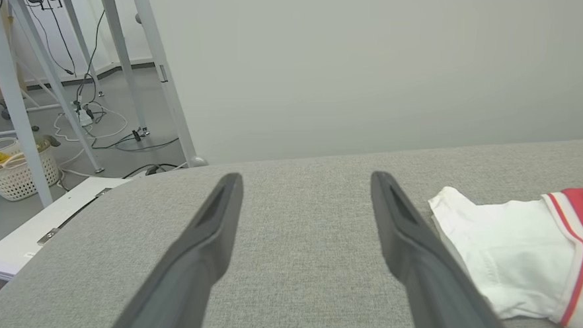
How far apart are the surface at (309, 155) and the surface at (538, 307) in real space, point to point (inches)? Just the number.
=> 20.9
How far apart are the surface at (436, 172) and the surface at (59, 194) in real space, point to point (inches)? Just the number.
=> 52.3
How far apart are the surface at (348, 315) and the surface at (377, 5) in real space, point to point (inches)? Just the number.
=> 19.6
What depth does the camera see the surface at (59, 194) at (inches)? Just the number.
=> 46.8
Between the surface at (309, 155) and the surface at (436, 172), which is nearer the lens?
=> surface at (436, 172)
